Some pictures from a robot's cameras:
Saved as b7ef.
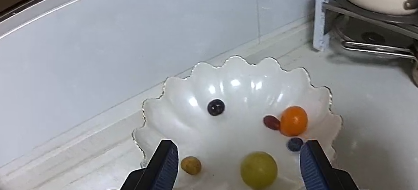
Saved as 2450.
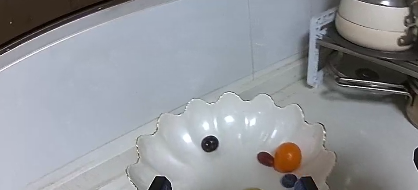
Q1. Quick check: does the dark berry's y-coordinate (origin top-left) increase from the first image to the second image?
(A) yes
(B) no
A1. A

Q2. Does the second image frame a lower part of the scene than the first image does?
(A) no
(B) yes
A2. A

